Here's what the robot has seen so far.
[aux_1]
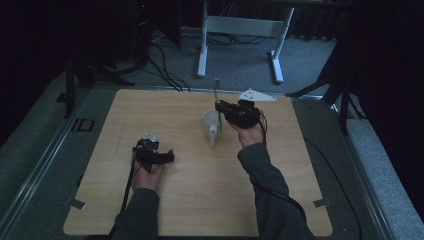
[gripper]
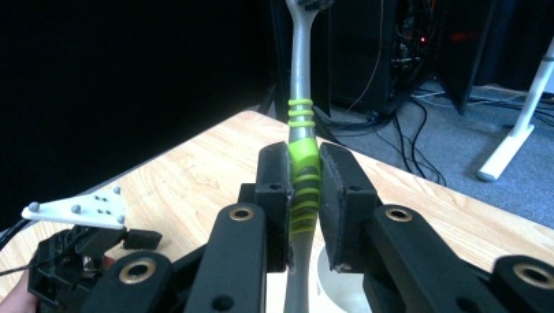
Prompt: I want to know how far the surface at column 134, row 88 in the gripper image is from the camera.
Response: 945 millimeters

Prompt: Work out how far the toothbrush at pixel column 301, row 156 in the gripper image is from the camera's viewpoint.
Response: 98 millimeters

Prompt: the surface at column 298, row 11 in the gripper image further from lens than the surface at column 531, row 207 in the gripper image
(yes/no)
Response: No

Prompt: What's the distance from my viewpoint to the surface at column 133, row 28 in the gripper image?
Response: 882 millimeters

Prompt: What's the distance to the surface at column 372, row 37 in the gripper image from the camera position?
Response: 1483 millimeters

